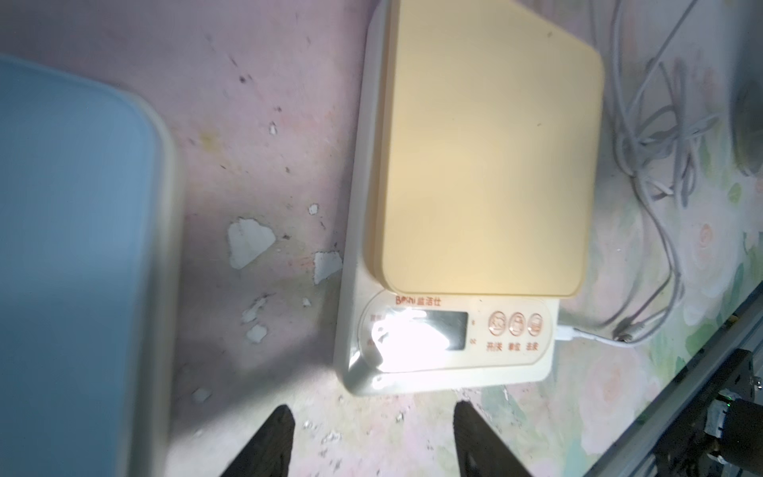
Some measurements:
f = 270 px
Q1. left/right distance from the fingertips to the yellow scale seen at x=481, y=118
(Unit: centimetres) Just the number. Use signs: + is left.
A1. -4.6

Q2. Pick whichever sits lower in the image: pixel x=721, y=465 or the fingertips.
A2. pixel x=721, y=465

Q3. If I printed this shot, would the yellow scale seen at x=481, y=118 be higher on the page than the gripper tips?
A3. yes

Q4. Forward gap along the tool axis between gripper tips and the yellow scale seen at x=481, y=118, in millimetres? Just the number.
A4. 64

